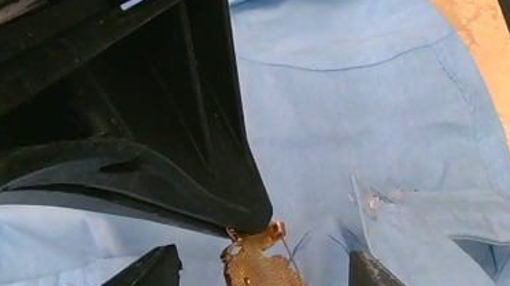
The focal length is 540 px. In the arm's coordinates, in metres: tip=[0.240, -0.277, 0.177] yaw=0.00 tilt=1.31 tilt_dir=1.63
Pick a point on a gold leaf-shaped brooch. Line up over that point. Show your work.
Gold leaf-shaped brooch: at (265, 282)
Going straight down, the gripper lands at: (261, 262)
Gap right in the image: about -0.003 m
Gap up in the image: about -0.002 m
Image right, in the arm's axes = (cos(yaw), sin(yaw)) = (cos(0.00), sin(0.00)) = (1.000, 0.000)
Image up, in the arm's axes = (-sin(yaw), cos(yaw)) = (0.000, 1.000)
Move = gap right * image right + gap up * image up = -0.003 * (1.000, 0.000) + (-0.002) * (0.000, 1.000) = (-0.003, -0.002) m
Goal = tip + move = (0.240, -0.277) + (-0.003, -0.002) = (0.237, -0.279) m
Length of the move = sqrt((-0.003)^2 + (-0.002)^2) = 0.004 m
Lined up to begin with (within 0.02 m)? 0.004 < 0.02, so yes
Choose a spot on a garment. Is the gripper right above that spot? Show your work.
Garment: at (374, 129)
Going straight down, the gripper lands at: (261, 262)
Gap right in the image: about 0.027 m
Gap up in the image: about 0.131 m
Image right, in the arm's axes = (cos(yaw), sin(yaw)) = (cos(0.00), sin(0.00)) = (1.000, 0.000)
Image up, in the arm's axes = (-sin(yaw), cos(yaw)) = (0.000, 1.000)
Move = gap right * image right + gap up * image up = 0.027 * (1.000, 0.000) + 0.131 * (0.000, 1.000) = (0.027, 0.131) m
Goal = tip + move = (0.240, -0.277) + (0.027, 0.131) = (0.267, -0.146) m
Length of the move = sqrt(0.027^2 + 0.131^2) = 0.134 m
Lined up (within 0.02 m)? 0.134 >= 0.02, so no
